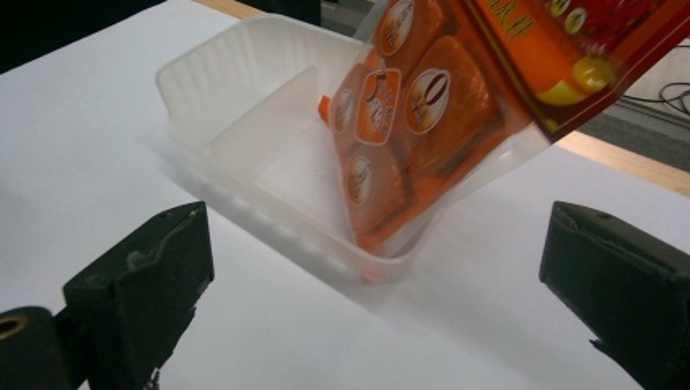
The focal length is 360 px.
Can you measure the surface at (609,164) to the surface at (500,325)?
Roughly 22.6cm in a straight line.

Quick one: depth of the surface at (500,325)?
Somewhere near 24.3cm.

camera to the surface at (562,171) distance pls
Approximately 32.7cm.

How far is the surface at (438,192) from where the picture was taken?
Around 19.7cm.

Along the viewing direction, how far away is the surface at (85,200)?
Somewhere near 30.5cm.

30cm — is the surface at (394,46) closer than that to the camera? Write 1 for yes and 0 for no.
1

